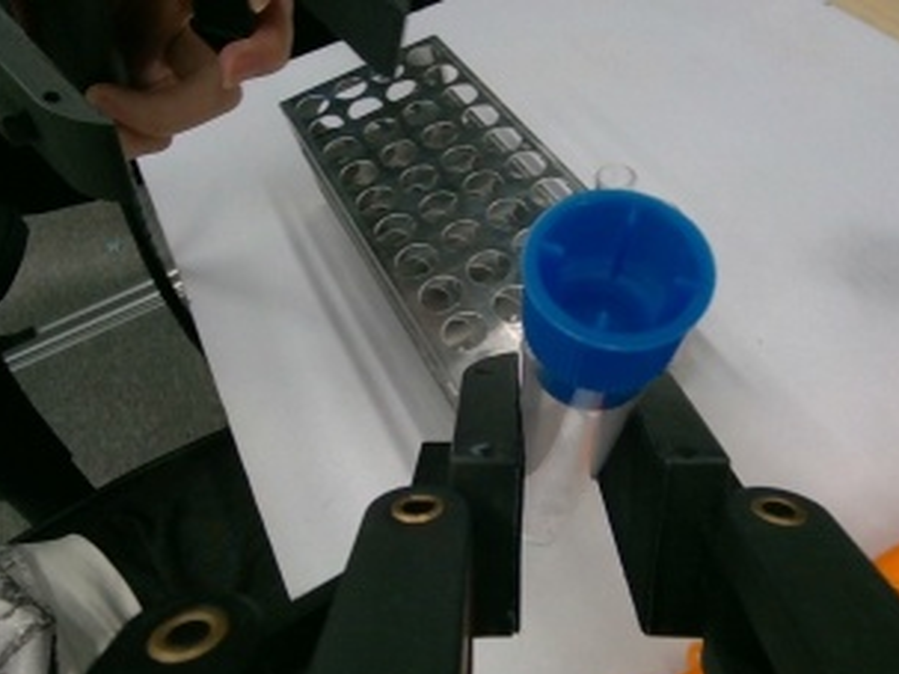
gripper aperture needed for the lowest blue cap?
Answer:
0.018m.
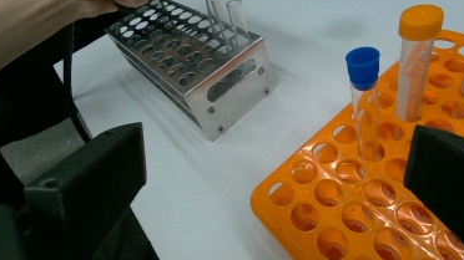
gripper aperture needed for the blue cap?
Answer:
0.014m.
